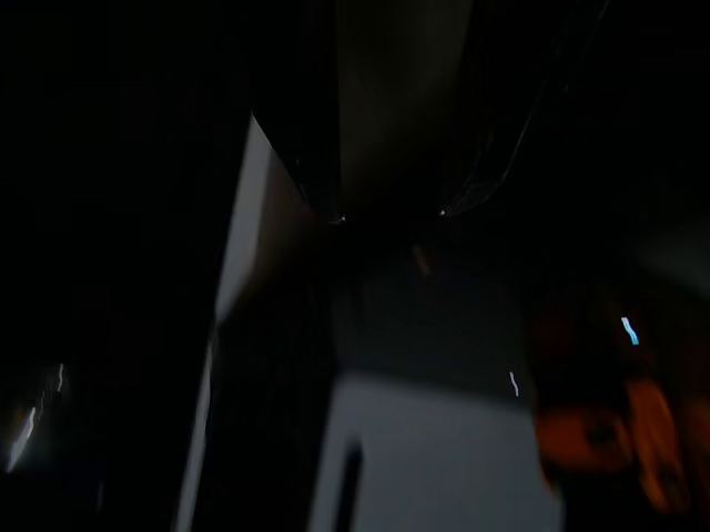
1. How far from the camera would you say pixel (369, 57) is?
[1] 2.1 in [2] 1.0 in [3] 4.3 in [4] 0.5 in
3
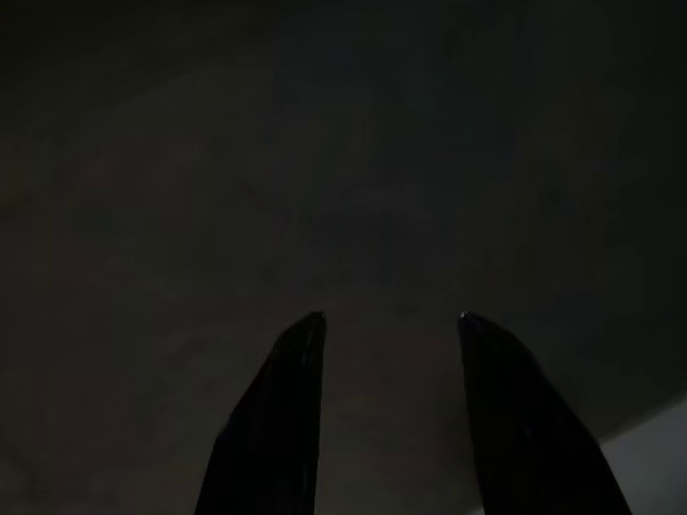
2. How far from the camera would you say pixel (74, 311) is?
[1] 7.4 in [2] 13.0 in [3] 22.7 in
1
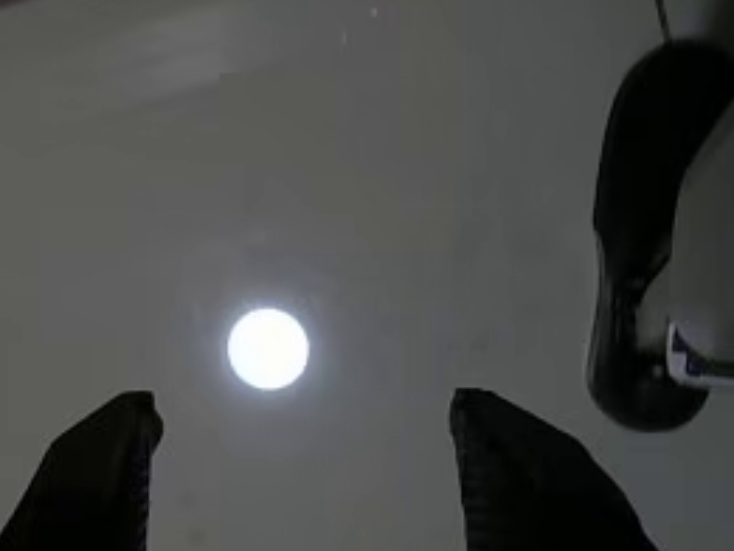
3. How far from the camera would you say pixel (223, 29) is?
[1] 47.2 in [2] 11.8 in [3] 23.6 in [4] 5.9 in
3
